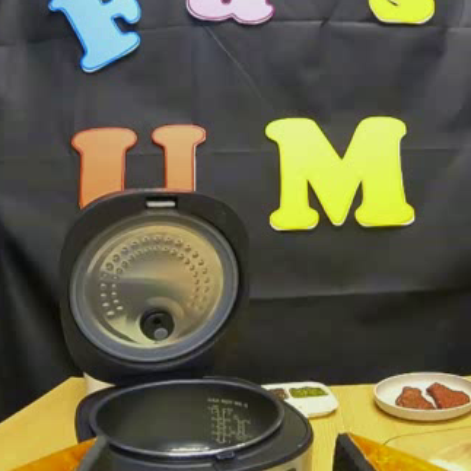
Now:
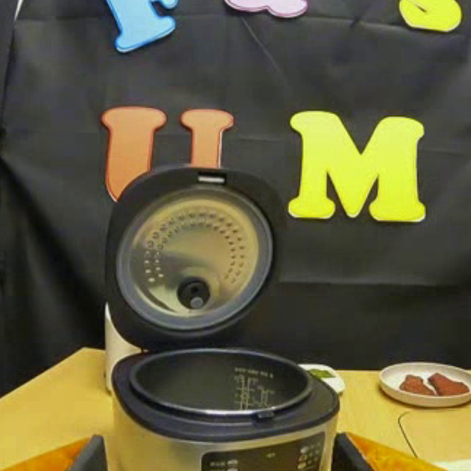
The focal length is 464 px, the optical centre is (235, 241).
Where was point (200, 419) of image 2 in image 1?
[159, 461]
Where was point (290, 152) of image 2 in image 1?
[268, 162]
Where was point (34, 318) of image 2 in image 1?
[21, 348]
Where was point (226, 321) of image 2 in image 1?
[195, 350]
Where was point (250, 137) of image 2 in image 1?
[225, 150]
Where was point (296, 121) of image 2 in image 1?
[272, 130]
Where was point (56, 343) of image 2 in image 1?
[45, 372]
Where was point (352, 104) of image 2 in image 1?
[328, 107]
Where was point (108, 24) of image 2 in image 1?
[72, 44]
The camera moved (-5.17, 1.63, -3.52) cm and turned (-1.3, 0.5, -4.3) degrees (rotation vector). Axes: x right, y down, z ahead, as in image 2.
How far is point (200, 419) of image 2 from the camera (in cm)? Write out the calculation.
In image 1: (159, 461)
Lens distortion: too large to triangulate
Depth ~ 38.7 cm
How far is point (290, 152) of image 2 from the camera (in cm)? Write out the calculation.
In image 1: (268, 162)
Lens distortion: too large to triangulate
Depth ~ 111.7 cm
